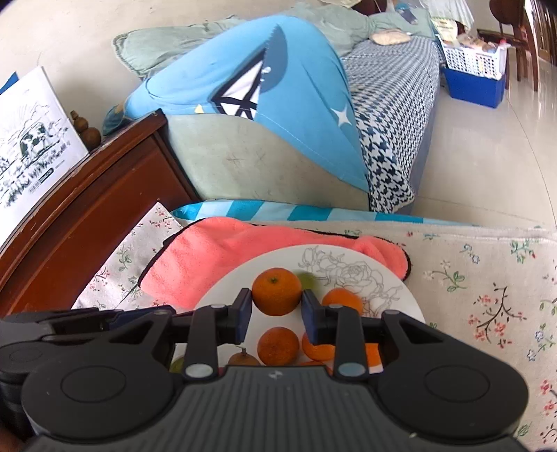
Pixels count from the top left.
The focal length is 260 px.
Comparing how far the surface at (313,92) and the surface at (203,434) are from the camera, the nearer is the surface at (203,434).
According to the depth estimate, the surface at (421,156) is 63.9 cm from the camera.
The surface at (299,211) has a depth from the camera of 33.8 cm.
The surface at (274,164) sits 32.4 cm from the camera.
